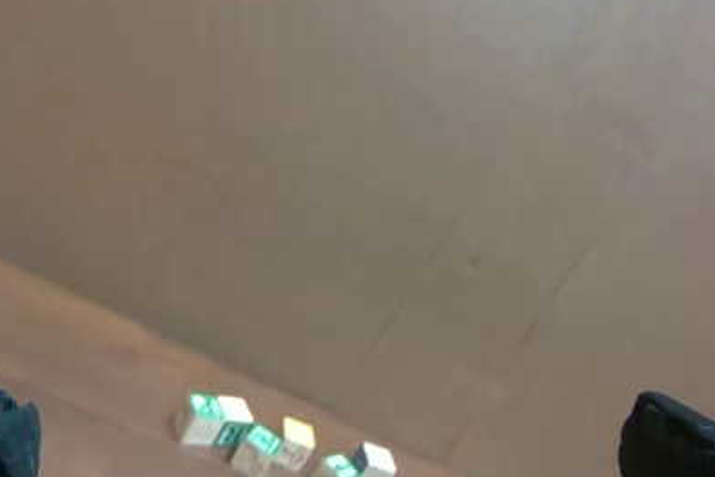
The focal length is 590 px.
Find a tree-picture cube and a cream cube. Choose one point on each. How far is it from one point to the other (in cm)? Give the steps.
Tree-picture cube: at (256, 452), depth: about 49.2 cm
Cream cube: at (296, 448), depth: about 52.3 cm
Gap in the image plane: about 3.4 cm
Depth gap = 52.3 - 49.2 = 3.1 cm
Distance = sqrt(gap in the image plane^2 + depth gap^2) = sqrt(3.4^2 + 3.1^2) = 4.6 cm
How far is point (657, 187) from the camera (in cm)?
60.7
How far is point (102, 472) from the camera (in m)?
0.422
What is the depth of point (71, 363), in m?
0.517
